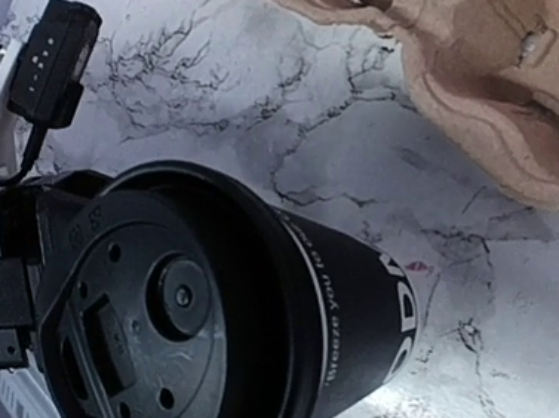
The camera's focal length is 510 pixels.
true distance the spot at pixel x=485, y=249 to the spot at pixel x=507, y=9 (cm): 9.3
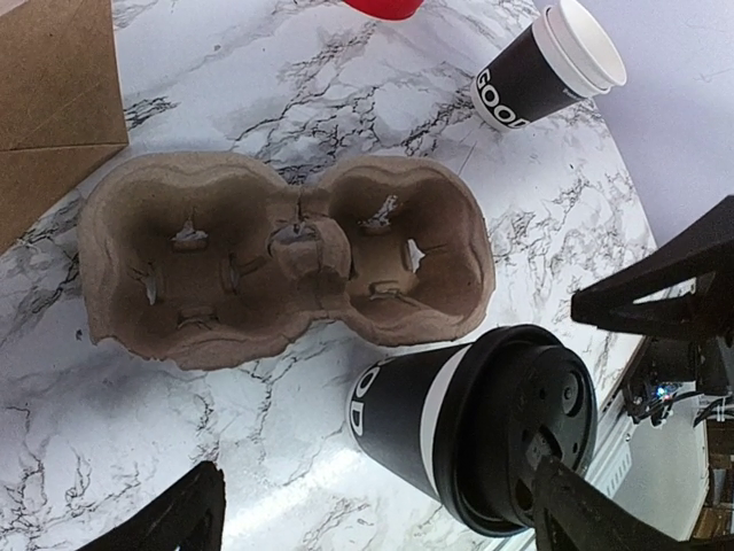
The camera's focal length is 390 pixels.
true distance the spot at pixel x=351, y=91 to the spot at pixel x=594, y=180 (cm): 32.9
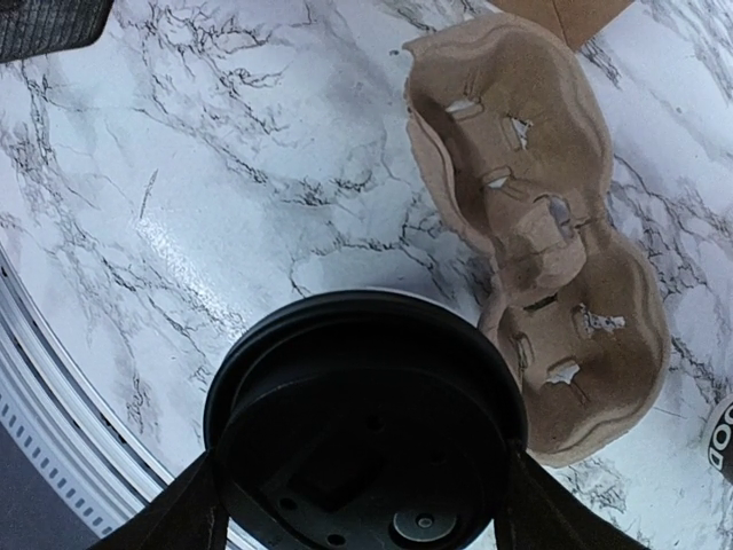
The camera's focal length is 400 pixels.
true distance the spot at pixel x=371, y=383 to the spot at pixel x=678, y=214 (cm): 24.9
